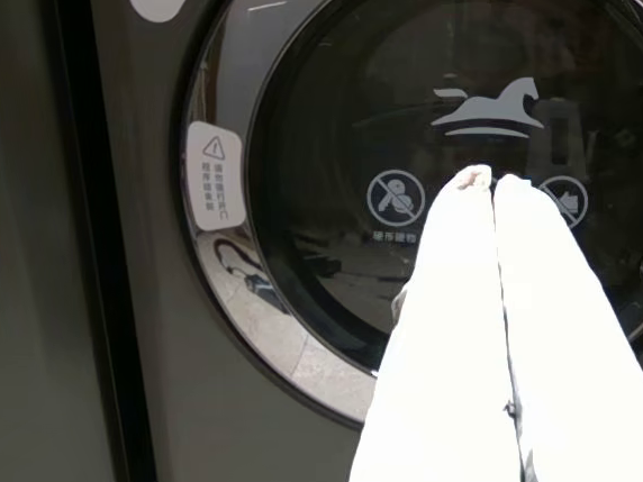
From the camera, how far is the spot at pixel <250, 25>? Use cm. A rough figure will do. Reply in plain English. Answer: I'd say 63 cm.
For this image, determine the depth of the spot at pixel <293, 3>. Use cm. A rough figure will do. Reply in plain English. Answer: Close to 62 cm.
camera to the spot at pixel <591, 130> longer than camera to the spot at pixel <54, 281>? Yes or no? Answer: no
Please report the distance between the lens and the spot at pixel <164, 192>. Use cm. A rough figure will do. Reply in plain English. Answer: About 70 cm from the camera.
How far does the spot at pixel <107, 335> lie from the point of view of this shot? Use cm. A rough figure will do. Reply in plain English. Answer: 83 cm or so.
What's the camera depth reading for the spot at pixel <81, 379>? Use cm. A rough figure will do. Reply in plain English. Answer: 83 cm or so.
